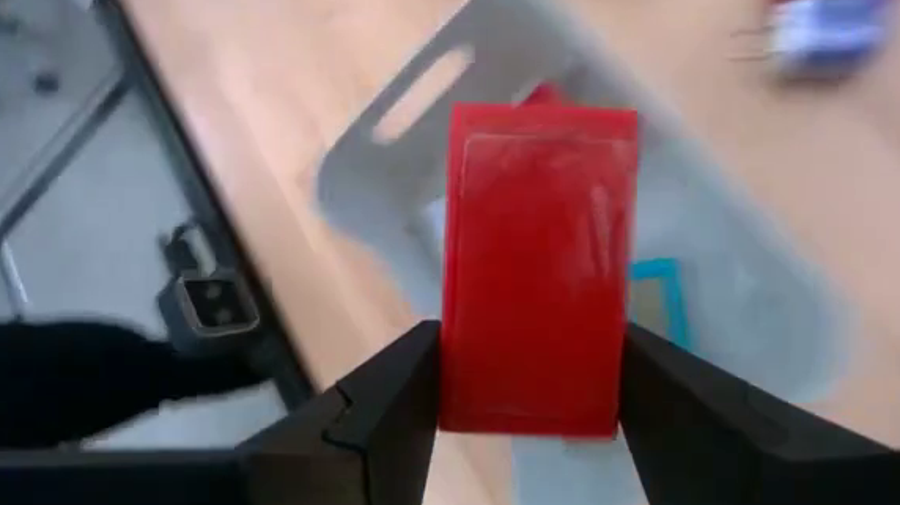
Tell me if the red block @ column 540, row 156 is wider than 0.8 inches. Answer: yes
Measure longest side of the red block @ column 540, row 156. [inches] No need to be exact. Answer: 2 inches
